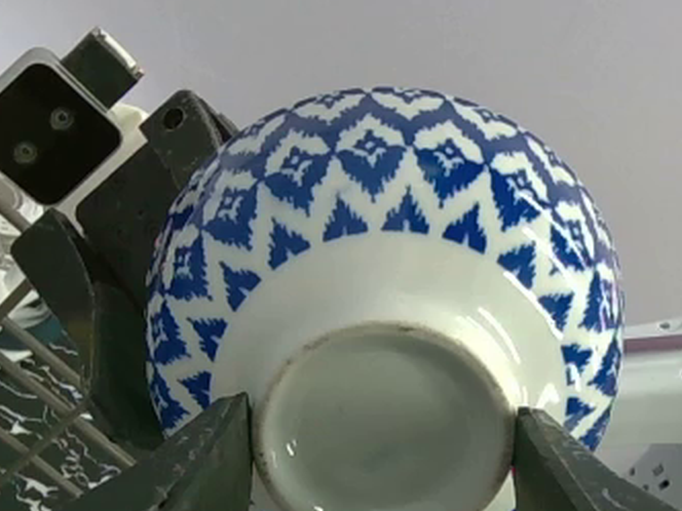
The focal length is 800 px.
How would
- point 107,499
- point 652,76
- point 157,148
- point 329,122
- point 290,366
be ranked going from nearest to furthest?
point 107,499 < point 290,366 < point 329,122 < point 157,148 < point 652,76

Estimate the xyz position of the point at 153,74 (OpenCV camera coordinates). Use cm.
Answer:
(-16.2, -15.6, 72.6)

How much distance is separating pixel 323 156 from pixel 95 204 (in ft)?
0.48

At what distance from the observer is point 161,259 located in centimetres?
17.6

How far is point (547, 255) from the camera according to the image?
0.512ft

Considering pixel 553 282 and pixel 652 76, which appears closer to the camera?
pixel 553 282

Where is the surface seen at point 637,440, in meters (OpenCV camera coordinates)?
(0.156, 0.097, 0.403)

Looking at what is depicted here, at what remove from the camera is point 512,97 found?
2.298 ft

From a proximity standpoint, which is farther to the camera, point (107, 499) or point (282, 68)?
point (282, 68)

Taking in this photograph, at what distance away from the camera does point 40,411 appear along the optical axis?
0.56m

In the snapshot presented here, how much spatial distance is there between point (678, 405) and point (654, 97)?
38.1 cm

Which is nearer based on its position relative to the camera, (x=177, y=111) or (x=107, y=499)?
(x=107, y=499)

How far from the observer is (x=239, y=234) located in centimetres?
15.9

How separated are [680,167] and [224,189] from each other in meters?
0.65

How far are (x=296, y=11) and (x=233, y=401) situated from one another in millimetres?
594

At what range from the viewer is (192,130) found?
0.26m

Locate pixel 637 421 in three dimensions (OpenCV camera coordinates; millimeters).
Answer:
(152, 85, 393)

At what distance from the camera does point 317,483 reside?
146mm

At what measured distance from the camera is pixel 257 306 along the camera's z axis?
0.15 m

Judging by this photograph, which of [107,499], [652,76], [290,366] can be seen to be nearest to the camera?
[107,499]

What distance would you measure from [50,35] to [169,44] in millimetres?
102

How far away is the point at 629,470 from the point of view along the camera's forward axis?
482 mm
